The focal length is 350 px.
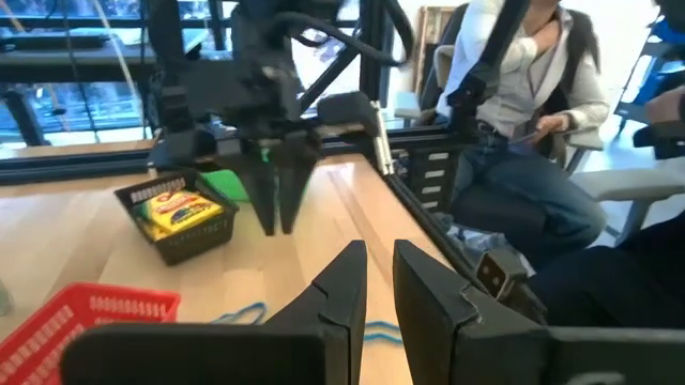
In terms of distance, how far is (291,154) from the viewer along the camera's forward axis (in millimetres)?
280

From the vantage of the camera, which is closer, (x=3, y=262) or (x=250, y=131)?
(x=250, y=131)

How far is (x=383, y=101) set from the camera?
0.727 meters

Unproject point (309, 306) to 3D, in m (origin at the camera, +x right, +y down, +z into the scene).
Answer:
(-0.007, 0.021, 0.065)

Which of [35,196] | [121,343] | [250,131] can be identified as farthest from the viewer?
[35,196]

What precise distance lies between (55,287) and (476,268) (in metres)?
0.490

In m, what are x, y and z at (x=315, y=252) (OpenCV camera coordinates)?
(-0.041, 0.076, 0.463)

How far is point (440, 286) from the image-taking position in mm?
74

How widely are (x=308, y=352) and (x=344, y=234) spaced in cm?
46.5

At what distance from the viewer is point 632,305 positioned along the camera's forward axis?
0.621 metres

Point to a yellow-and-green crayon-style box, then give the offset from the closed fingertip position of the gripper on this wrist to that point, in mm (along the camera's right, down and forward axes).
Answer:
[182, 210], offset (-225, 0, 345)

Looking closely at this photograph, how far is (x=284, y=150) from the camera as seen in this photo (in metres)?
0.280

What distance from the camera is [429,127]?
0.823 m

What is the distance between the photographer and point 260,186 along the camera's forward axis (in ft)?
0.969

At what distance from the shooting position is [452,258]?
45.8 cm

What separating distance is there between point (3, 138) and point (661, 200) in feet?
10.604

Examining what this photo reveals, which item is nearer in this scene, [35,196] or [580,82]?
[35,196]

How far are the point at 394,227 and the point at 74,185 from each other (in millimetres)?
548
